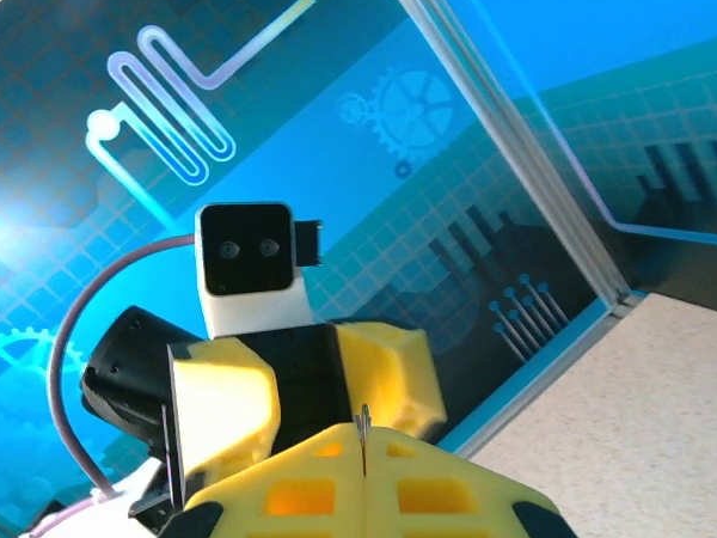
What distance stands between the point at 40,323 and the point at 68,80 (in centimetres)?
34.6

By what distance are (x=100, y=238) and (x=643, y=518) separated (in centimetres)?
79.2

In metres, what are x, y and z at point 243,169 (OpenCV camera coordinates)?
(-0.173, -0.150, 0.704)

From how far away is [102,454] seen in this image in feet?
2.420

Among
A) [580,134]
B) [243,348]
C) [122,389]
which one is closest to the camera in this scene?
[243,348]

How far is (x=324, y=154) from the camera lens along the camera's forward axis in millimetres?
727

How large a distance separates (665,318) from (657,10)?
478mm

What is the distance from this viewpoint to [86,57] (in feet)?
2.057

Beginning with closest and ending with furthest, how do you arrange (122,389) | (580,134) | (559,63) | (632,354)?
(122,389) → (559,63) → (580,134) → (632,354)

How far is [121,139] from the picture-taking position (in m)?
0.657

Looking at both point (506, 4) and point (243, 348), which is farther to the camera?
point (506, 4)

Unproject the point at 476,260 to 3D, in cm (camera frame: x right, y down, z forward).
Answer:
(20.5, -1.5, 81.6)

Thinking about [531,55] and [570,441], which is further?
[570,441]

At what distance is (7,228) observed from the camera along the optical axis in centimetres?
64.6

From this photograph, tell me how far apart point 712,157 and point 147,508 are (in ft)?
2.045

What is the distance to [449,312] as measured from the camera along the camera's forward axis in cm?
82.5

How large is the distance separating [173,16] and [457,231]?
20.91 inches

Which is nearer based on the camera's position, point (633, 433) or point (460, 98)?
point (633, 433)

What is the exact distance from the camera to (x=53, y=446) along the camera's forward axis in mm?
718

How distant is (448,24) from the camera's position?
2.303 ft

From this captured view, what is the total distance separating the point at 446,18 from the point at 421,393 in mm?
697

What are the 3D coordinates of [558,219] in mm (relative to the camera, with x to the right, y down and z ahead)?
(349, -86, 815)

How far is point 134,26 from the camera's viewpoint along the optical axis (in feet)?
2.077
